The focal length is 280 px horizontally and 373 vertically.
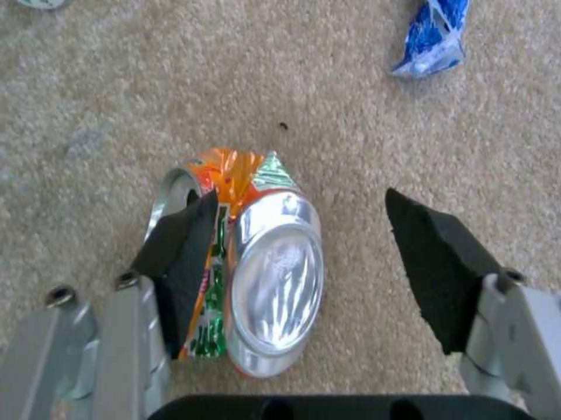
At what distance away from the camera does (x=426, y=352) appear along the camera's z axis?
16.7 cm

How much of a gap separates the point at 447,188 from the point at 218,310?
0.514 ft

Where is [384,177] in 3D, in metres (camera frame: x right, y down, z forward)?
(0.066, -0.015, 0.181)

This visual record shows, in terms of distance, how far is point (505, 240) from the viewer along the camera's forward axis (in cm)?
18.6

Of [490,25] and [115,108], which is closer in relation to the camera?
[115,108]

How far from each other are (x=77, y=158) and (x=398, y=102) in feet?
0.651

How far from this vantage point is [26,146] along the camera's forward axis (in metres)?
0.151

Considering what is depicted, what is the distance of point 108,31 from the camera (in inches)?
6.69

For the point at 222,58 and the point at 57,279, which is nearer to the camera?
the point at 57,279

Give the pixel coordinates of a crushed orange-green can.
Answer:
(274, 280)

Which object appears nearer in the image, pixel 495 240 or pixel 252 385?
pixel 252 385

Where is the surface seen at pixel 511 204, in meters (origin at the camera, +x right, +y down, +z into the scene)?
(0.157, -0.001, 0.191)

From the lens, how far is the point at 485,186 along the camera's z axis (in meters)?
0.191

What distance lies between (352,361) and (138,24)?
199 millimetres

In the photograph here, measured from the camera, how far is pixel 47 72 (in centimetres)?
16.0

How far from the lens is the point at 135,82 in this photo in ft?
0.546

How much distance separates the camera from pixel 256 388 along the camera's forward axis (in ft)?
0.496

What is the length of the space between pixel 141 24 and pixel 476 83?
0.232 meters
